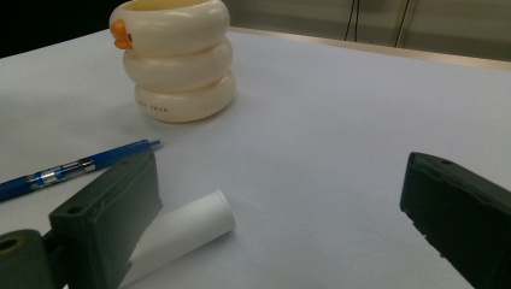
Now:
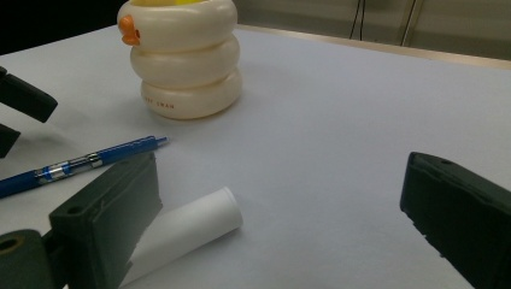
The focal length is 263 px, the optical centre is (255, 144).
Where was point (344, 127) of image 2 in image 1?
[337, 128]
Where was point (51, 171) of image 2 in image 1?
[44, 176]
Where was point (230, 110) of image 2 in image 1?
[224, 112]
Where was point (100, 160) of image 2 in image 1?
[93, 165]
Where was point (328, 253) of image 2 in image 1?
[322, 254]
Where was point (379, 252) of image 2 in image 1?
[372, 252]
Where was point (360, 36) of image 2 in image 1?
[355, 38]
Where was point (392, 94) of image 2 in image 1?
[385, 95]
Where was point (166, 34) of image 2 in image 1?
[159, 37]
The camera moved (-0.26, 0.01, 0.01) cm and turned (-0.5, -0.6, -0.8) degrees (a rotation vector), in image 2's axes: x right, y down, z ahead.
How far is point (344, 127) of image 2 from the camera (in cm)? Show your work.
Same point in image 1: (337, 128)
Lens distortion: small
With the camera's turn undone = (337, 128) rotated by (0.5, 0.6, 0.8) degrees = (340, 127)
Parallax in x = 340 - 344 = -4 px, too small to triangulate
Depth: about 23.2 cm
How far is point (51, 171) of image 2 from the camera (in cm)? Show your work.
Same point in image 1: (44, 176)
Lens distortion: small
With the camera's turn undone = (44, 176) rotated by (0.5, 0.6, 0.8) degrees = (48, 171)
Parallax in x = 48 - 51 = -3 px, too small to triangulate
Depth: about 18.9 cm
